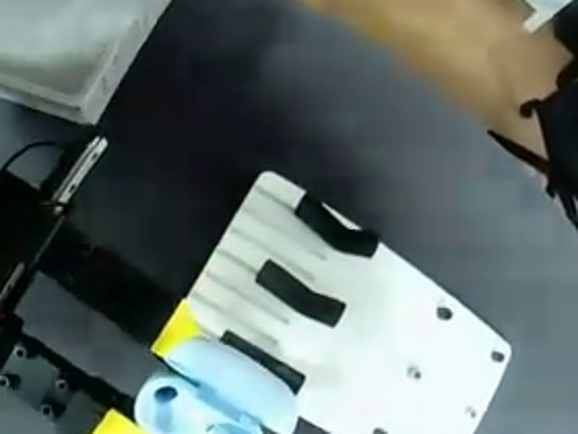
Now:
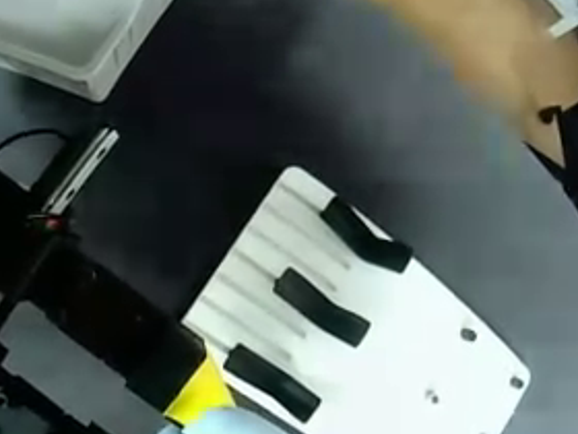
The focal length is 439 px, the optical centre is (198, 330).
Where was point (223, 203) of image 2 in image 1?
[207, 208]
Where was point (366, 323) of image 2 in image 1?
[342, 305]
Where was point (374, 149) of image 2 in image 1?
[342, 150]
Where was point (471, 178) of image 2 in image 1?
[436, 170]
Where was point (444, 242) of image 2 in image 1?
[415, 230]
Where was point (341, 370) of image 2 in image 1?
[324, 352]
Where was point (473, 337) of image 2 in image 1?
[449, 315]
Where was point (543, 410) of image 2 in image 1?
[529, 382]
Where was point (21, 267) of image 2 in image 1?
[36, 243]
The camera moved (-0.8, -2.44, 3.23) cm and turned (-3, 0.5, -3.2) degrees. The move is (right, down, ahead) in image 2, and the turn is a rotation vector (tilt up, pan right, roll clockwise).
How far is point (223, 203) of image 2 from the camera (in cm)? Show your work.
Match in image 1: (207, 208)
Lens distortion: small
Without the rotation = (207, 208) rotated by (3, -0.5, 3.2) degrees = (211, 183)
Parallax in y = 183 - 203 = -20 px
Pixels from centre = 183 - 330 = -147 px
Depth = (focal length * move down - pixels from centre * move ahead) / parallax = (439 * (-2.44) - (-147) * 3.23) / (-20) = (-1071.16 - (-474.81)) / (-20) = -596.35 / (-20) = 29.8 cm
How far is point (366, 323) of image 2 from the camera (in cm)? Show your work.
Match in image 1: (342, 305)
Lens distortion: too large to triangulate
Estimated depth ≈ 27.4 cm
